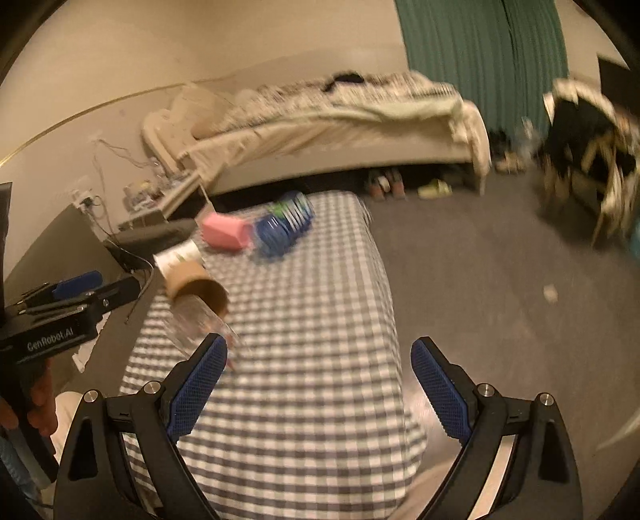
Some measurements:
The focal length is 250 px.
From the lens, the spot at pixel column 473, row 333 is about 74.7 cm away.
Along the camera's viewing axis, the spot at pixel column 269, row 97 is 147.7 cm out.
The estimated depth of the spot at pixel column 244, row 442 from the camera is 20.4 cm.
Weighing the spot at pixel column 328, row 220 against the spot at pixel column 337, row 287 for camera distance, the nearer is the spot at pixel column 337, row 287.
